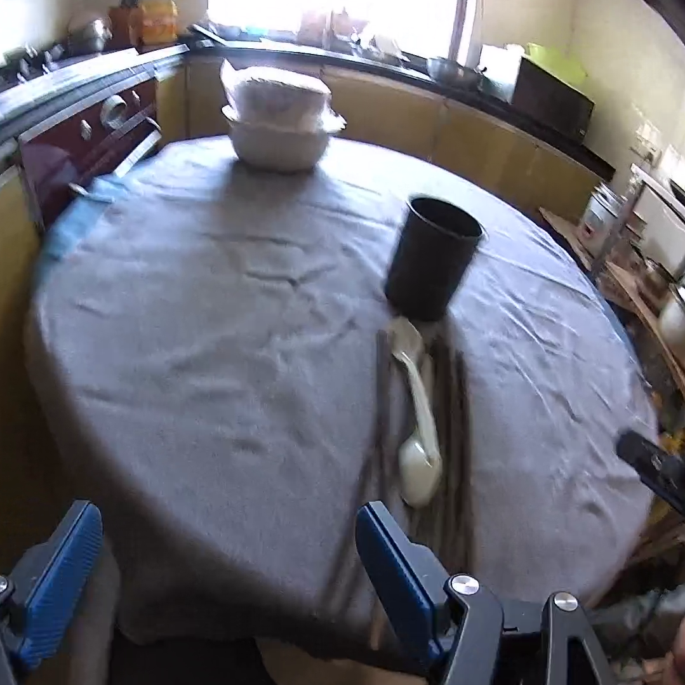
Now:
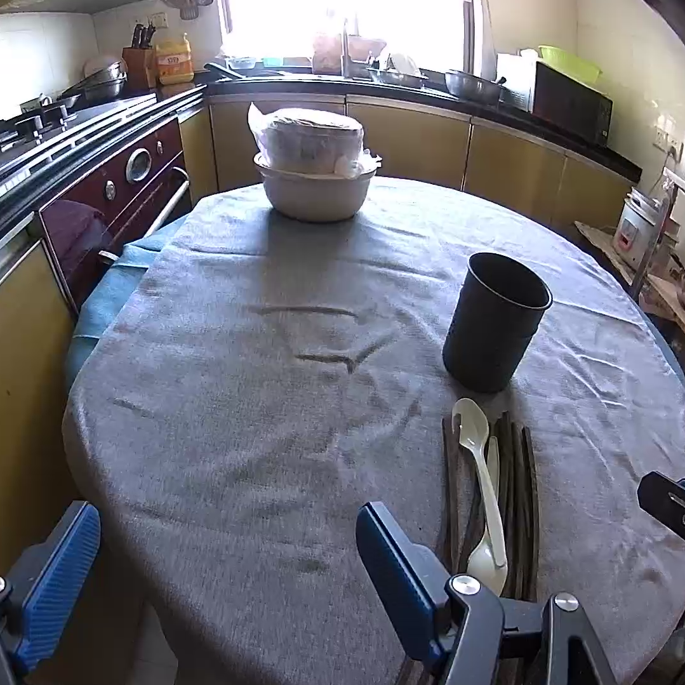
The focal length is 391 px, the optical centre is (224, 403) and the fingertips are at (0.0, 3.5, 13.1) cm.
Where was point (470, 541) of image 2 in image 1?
[401, 437]
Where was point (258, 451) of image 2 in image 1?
[202, 347]
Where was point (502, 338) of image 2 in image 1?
[437, 269]
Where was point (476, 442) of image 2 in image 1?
[409, 355]
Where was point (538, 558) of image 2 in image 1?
[471, 464]
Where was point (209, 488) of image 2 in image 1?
[154, 376]
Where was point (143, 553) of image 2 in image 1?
[90, 429]
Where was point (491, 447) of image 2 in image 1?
[425, 363]
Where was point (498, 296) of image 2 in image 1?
[430, 225]
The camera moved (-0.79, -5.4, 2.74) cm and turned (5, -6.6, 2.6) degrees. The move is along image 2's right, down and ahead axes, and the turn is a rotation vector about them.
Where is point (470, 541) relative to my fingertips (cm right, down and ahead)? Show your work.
In image 1: (401, 437)
Lens distortion: too large to triangulate
Depth: about 22.0 cm
Right of the camera: about 17.0 cm
Down from the camera: about 9.5 cm
From the fingertips = (right, down, depth) - fingertips = (17.0, 9.5, 22.0) - (0.0, 3.5, 13.1) = (17.0, 6.0, 8.9) cm
Between the fingers? no
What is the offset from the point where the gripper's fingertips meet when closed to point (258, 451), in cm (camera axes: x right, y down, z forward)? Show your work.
In image 1: (202, 347)
Lens distortion: small
With the camera's turn undone = (202, 347) rotated by (-5, 6.6, -2.6) degrees = (245, 382)
Disparity in y = 382 - 451 = -69 px
Pixels from centre = 382 - 403 = -21 px
Depth = (focal length * move down - pixels from centre * move ahead) / disparity = (391 * (-5.4) - (-21) * 2.74) / (-69) = (-2111.4 - (-57.54)) / (-69) = -2053.86 / (-69) = 29.8 cm
Right of the camera = (x - centre x) * depth / focal length = (258 - 224) * 29.8 / 391 = 2.6 cm
Down from the camera = (y - centre y) * depth / focal length = (451 - 403) * 29.8 / 391 = 3.7 cm
From the fingertips = (right, down, depth) - fingertips = (2.6, 3.7, 29.8) - (0.0, 3.5, 13.1) = (2.6, 0.2, 16.7) cm
Between the fingers? no
